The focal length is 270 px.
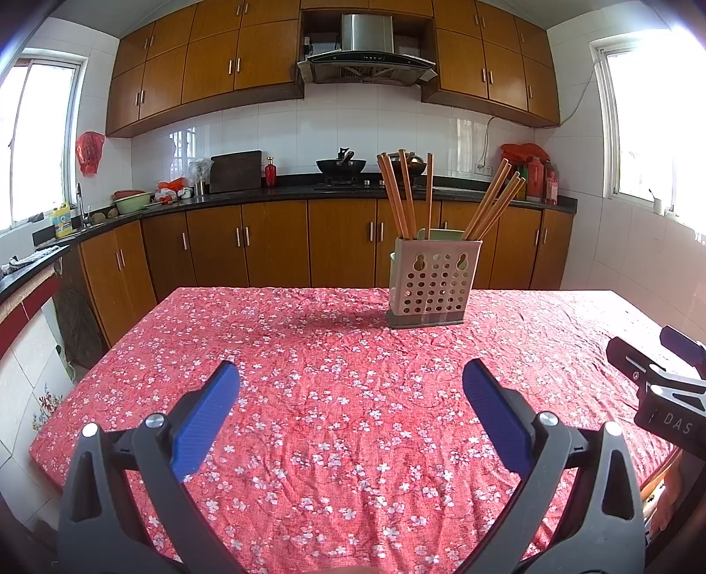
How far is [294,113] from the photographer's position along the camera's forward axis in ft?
5.520

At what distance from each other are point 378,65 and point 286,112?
77.8 cm

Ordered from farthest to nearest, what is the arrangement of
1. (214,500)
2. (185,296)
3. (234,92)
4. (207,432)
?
(234,92) → (185,296) → (214,500) → (207,432)

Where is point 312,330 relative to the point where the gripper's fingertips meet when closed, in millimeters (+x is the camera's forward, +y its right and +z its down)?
(285, -61, 30)

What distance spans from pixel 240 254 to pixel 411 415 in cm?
148.1

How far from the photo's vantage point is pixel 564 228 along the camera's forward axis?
5.050 feet

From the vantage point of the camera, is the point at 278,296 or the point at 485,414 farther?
the point at 278,296

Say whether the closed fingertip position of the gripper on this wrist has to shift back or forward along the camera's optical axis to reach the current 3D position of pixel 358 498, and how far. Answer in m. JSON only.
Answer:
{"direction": "forward", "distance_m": 0.043}

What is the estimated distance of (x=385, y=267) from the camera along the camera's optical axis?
160.5 cm

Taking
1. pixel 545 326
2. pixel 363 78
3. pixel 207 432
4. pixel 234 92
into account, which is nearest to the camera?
pixel 207 432

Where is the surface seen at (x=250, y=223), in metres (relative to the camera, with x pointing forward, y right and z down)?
(1.436, -0.576, -0.367)

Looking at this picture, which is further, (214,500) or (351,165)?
(351,165)

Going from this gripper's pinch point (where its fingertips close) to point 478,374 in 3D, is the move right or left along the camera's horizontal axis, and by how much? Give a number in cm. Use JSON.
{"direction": "right", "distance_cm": 5.0}

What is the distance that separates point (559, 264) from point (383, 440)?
2155 mm

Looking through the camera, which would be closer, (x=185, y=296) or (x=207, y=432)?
(x=207, y=432)

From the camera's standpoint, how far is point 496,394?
0.080m

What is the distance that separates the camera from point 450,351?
36.0 cm

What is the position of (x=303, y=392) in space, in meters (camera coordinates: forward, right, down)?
(0.290, -0.055, 0.119)

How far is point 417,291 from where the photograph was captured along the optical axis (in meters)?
0.397

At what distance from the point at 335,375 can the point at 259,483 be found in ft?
0.538

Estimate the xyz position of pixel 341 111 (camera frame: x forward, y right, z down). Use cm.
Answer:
(169.9, -7.6, -130.4)

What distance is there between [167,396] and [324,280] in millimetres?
1372

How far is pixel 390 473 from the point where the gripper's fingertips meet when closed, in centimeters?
14.6

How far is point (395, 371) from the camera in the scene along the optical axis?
0.326 meters

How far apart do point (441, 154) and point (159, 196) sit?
2.221 metres

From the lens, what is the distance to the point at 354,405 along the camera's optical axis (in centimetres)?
27.6

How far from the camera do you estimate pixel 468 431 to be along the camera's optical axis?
0.232m
